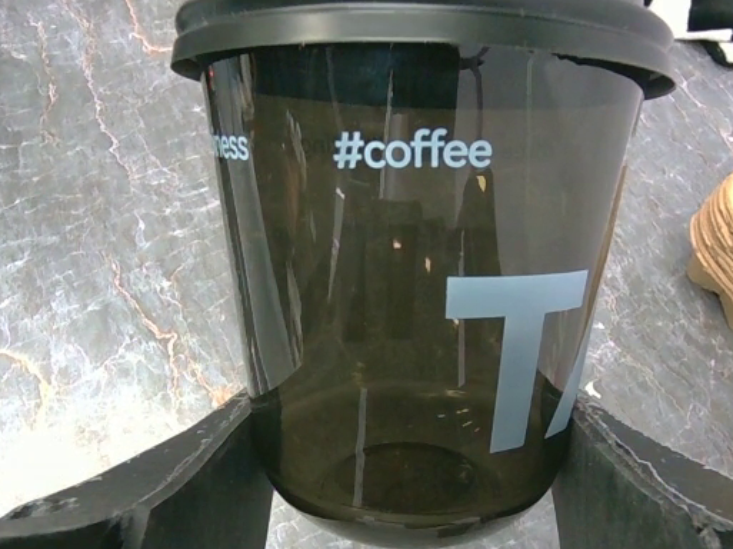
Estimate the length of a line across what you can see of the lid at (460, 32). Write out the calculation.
True span ≈ 7.3 cm
Opposite edges: (176, 21), (671, 41)
Span in pixels = √((671 − 176)² + (41 − 21)²) = 495 px
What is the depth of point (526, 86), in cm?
8.2
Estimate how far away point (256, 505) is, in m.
0.12
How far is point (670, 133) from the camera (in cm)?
49.5
